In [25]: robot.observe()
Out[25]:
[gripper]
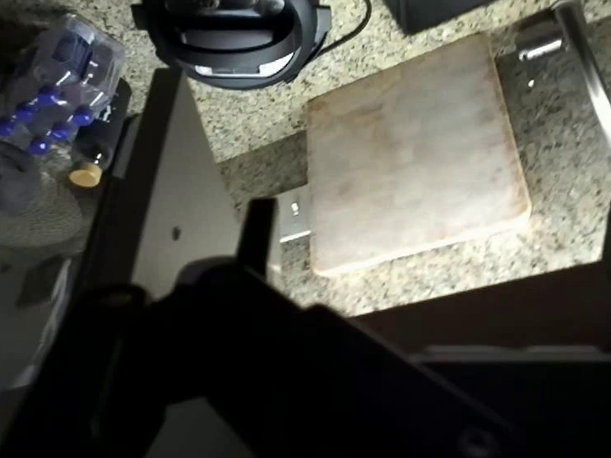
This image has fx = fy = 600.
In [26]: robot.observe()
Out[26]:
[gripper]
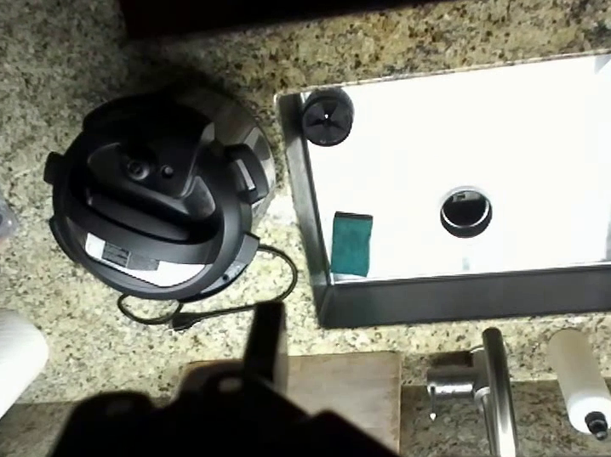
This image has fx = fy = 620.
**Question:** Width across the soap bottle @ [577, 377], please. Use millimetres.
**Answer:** 65

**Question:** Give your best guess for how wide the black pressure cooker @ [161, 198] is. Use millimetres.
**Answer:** 240

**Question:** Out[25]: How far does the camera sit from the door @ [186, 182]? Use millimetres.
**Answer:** 357

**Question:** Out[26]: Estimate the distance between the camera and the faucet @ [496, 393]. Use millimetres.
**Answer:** 691

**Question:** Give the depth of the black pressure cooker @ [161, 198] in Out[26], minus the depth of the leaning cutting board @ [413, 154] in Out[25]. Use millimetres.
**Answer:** -334

